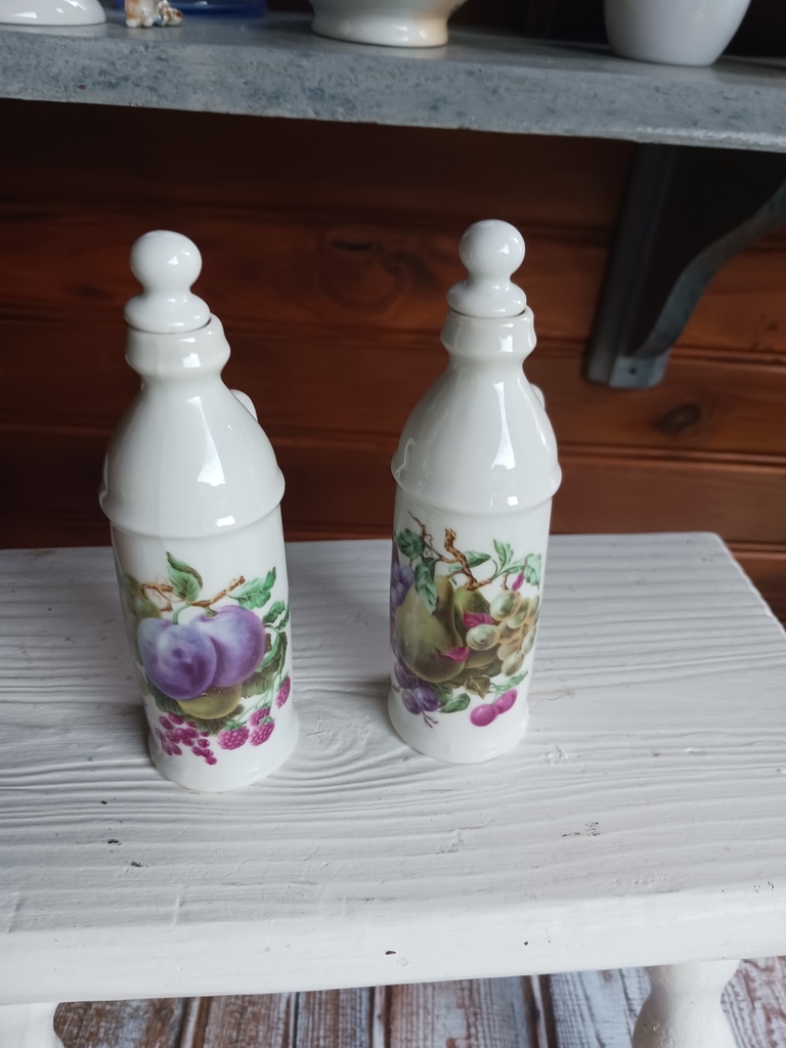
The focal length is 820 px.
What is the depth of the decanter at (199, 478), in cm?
34.4
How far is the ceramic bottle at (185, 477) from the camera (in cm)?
34.4
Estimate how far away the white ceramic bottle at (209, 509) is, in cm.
34.4
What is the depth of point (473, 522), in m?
0.326
